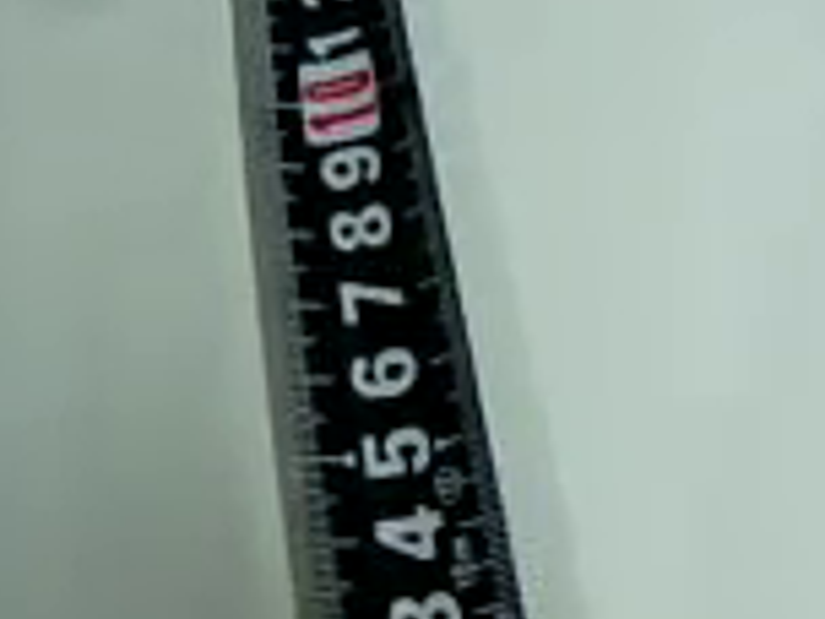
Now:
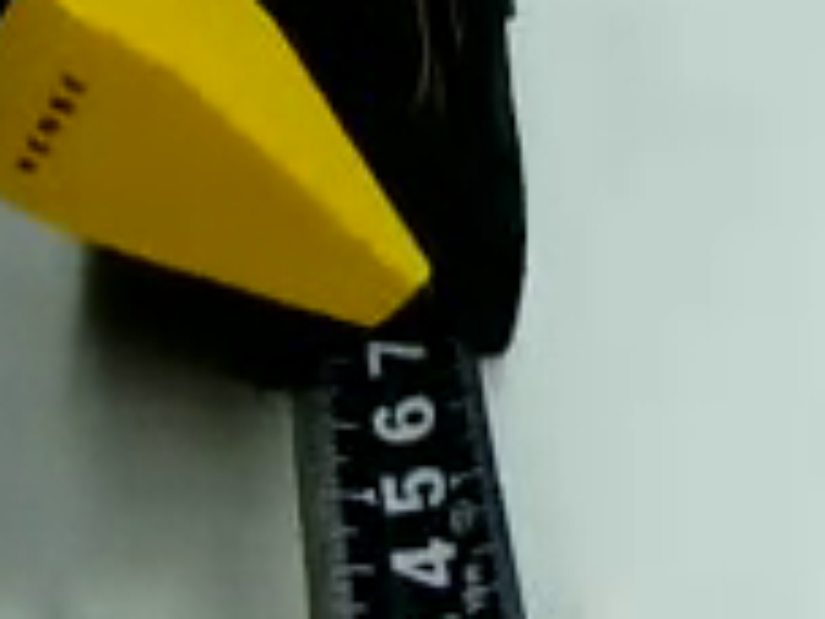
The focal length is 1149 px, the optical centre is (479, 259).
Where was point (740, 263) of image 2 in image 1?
out of view
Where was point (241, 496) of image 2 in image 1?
out of view
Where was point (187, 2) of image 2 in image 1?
out of view
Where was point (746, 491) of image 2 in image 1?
out of view
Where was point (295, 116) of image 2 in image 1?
out of view
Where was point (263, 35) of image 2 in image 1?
out of view
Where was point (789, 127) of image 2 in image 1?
out of view
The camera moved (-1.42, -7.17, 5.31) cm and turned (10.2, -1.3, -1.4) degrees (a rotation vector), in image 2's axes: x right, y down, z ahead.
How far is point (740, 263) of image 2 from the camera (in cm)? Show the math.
In image 1: out of view, so can't triangulate
Depth: about 17.0 cm
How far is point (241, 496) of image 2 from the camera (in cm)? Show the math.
In image 1: out of view, so can't triangulate
Depth: about 15.5 cm
